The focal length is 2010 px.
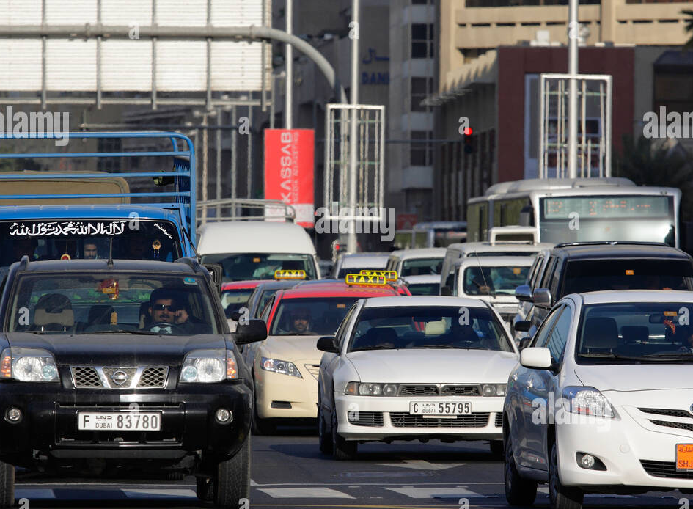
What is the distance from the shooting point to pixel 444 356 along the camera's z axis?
17.9 m

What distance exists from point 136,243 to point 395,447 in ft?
15.2

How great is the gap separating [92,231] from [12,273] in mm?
3082

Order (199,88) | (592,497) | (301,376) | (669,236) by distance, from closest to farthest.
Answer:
(592,497), (301,376), (669,236), (199,88)

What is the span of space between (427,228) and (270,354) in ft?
161

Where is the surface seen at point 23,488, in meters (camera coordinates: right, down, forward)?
(-2.27, 1.65, 14.09)

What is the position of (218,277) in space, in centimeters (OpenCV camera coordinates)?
(-108, 19, 1688)

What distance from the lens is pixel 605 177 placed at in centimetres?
3979

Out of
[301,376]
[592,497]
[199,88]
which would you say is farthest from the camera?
[199,88]

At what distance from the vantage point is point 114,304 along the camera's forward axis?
13038 millimetres

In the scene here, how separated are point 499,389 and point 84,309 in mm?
5560

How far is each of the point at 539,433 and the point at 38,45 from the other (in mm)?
41395

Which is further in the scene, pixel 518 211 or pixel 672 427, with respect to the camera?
pixel 518 211

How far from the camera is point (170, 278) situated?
13.4 meters

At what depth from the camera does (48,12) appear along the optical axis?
5251 centimetres

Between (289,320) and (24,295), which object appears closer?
(24,295)

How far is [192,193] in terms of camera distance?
20.8 m

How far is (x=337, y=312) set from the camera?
72.7ft

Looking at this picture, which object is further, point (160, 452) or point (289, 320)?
point (289, 320)

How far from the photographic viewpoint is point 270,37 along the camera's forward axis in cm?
3320

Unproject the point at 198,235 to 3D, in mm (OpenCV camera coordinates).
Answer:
(-2617, -330, 35449)

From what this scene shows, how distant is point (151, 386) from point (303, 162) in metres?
32.8

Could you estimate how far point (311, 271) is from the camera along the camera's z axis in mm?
33471
